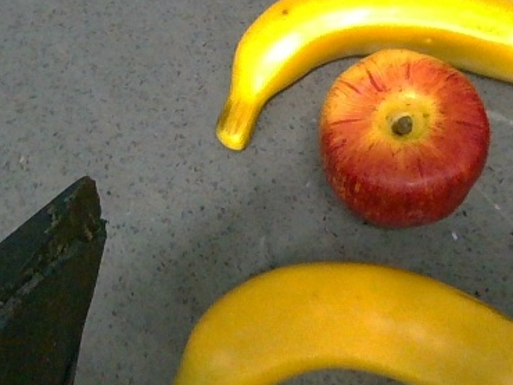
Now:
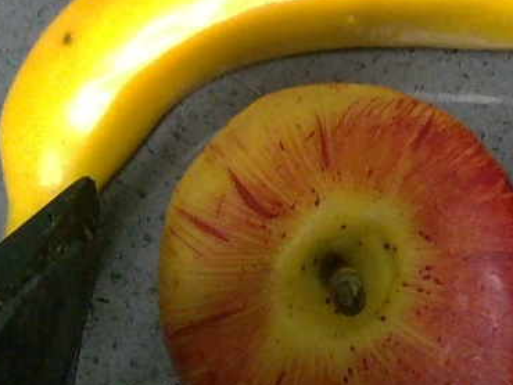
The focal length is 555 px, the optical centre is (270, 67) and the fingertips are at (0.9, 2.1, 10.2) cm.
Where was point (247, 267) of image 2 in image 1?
[366, 106]
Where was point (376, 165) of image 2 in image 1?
[428, 82]
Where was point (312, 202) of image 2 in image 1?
[398, 90]
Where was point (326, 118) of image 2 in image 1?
[412, 60]
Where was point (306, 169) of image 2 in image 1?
[399, 76]
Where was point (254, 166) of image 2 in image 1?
[378, 70]
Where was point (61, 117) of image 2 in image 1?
[273, 49]
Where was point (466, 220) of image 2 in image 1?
[460, 109]
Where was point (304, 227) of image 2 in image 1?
[392, 98]
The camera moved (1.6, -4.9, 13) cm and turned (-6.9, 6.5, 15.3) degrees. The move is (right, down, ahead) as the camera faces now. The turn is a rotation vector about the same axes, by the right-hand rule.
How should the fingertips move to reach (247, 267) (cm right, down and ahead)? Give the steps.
Match in image 1: (366, 106)
Lens distortion: small
Corrected for the turn = (366, 106) rotated by (6.9, -6.5, -15.3) degrees = (301, 22)
Disparity in y = 22 - 267 = -245 px
Pixels from centre = 22 - 67 = -45 px
Depth = (focal length · move down - pixels from centre · move ahead) / disparity = (555 · (-4.9) - (-45) · 13) / (-245) = (-2719.5 - (-585)) / (-245) = -2134.5 / (-245) = 8.7 cm
Right of the camera = (x - centre x) · depth / focal length = (247 - 270) · 8.7 / 555 = -0.4 cm
Down from the camera = (y - centre y) · depth / focal length = (267 - 67) · 8.7 / 555 = 3.1 cm
From the fingertips = (right, down, depth) - fingertips = (-0.4, 3.1, 8.7) - (0.9, 2.1, 10.2) = (-1.3, 1.0, -1.5) cm
If I closed now, would that point be between the fingertips? yes
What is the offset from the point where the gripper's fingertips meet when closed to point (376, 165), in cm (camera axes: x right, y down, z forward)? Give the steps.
Match in image 1: (428, 82)
Lens distortion: small
Corrected for the turn = (428, 82) rotated by (6.9, -6.5, -15.3) degrees = (353, -17)
Disparity in y = -17 - 165 = -182 px
Pixels from centre = -17 - 67 = -84 px
Depth = (focal length · move down - pixels from centre · move ahead) / disparity = (555 · (-4.9) - (-84) · 13) / (-182) = (-2719.5 - (-1092)) / (-182) = -1627.5 / (-182) = 8.9 cm
Right of the camera = (x - centre x) · depth / focal length = (376 - 270) · 8.9 / 555 = 1.7 cm
Down from the camera = (y - centre y) · depth / focal length = (165 - 67) · 8.9 / 555 = 1.6 cm
From the fingertips = (right, down, depth) - fingertips = (1.7, 1.6, 8.9) - (0.9, 2.1, 10.2) = (0.8, -0.5, -1.3) cm
If I closed now, would that point be between the fingertips? maybe
